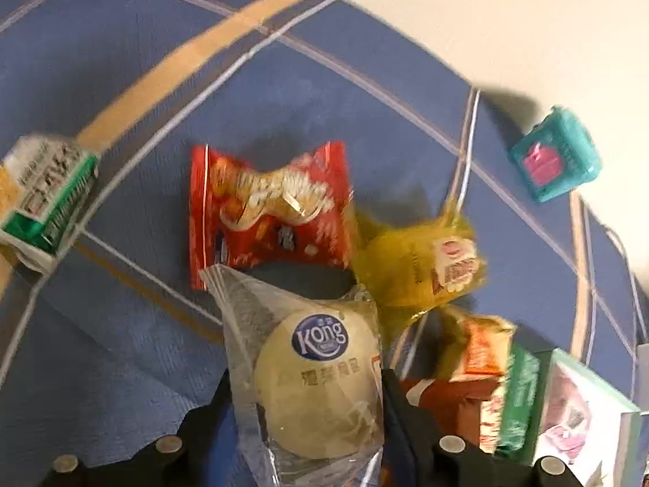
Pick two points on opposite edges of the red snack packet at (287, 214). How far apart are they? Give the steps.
Real span ≈ 7.6 cm
Edges: (189, 217), (343, 213)
Span in pixels = √((343 - 189)² + (217 - 213)²) = 154 px
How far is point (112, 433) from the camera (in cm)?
13.7
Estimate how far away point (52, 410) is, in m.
0.13
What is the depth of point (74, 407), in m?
0.13
